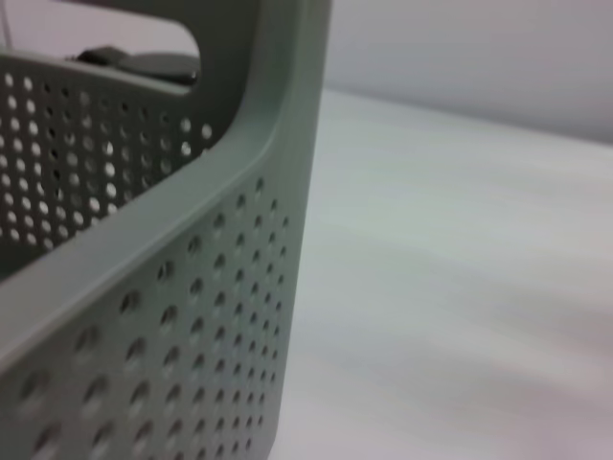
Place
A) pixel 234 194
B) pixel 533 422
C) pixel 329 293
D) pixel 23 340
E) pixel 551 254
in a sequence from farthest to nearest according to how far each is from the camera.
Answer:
pixel 551 254, pixel 329 293, pixel 533 422, pixel 234 194, pixel 23 340

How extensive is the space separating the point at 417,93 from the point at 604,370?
0.431m

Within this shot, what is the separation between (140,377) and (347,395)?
0.599 feet

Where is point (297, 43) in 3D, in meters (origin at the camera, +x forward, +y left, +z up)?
(0.116, 0.001, 0.038)

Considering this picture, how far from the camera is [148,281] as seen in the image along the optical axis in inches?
3.93

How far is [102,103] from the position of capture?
0.245m

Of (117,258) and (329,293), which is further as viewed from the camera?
(329,293)

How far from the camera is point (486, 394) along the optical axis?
282 mm

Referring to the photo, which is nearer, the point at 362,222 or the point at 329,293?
the point at 329,293

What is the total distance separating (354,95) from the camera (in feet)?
2.234

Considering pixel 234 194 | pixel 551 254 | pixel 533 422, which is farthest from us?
pixel 551 254

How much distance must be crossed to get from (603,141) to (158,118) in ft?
1.791

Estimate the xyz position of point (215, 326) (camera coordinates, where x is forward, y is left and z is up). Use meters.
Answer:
(0.133, 0.019, -0.021)

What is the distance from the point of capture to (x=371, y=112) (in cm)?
63.0

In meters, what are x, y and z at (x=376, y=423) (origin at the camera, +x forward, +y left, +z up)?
(0.261, -0.034, -0.084)

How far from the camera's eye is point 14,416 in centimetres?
7.6

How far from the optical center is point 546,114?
63.2 cm

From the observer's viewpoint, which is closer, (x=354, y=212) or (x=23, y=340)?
(x=23, y=340)

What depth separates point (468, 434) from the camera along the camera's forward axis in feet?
0.852

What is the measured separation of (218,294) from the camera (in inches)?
5.15

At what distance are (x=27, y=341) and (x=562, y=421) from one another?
266 millimetres

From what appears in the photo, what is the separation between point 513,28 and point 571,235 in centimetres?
27.9

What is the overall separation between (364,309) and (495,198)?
0.195 metres
